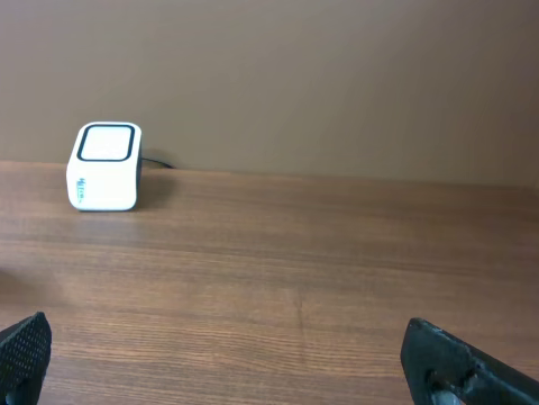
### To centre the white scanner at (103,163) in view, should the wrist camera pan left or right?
left

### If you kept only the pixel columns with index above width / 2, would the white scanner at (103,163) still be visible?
no

